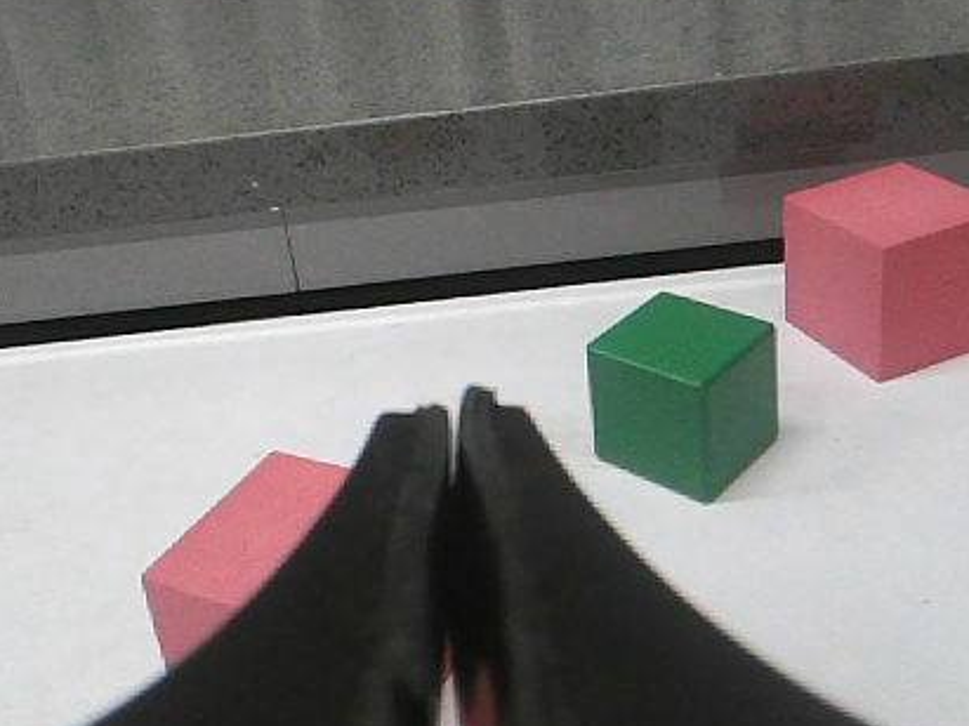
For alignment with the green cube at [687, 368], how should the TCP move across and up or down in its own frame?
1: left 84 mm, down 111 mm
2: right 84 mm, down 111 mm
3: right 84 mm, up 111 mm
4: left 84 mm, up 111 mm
2
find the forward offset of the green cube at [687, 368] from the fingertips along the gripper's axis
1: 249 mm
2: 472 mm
1
